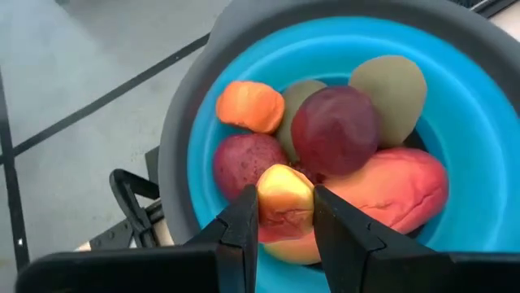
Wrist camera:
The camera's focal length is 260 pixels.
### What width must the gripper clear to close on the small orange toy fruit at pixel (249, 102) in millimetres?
About 28 mm, judging by the image.

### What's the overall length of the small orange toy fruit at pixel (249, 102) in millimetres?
I'd put the small orange toy fruit at pixel (249, 102) at 42 mm.

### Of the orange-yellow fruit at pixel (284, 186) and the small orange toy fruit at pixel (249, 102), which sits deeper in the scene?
The small orange toy fruit is more distant.

